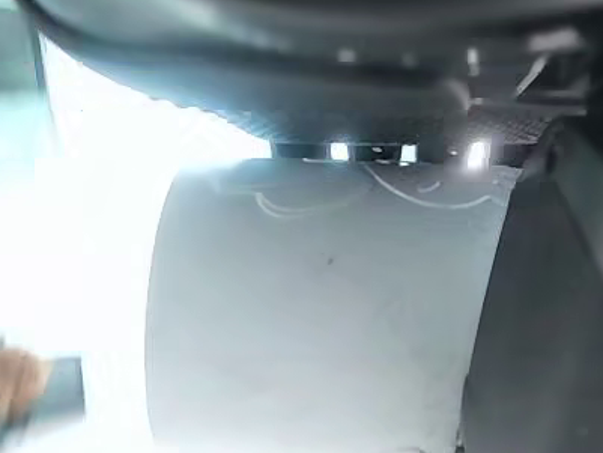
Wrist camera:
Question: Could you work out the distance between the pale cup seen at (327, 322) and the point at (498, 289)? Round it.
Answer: 3 centimeters

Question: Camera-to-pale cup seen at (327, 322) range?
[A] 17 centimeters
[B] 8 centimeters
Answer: [B] 8 centimeters

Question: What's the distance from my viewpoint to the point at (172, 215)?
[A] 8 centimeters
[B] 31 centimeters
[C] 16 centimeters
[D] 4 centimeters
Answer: [A] 8 centimeters

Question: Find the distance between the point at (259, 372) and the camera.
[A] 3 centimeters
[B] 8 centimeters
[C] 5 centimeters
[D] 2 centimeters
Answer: [B] 8 centimeters

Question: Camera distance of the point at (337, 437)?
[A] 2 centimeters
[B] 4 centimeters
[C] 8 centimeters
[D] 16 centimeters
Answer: [C] 8 centimeters

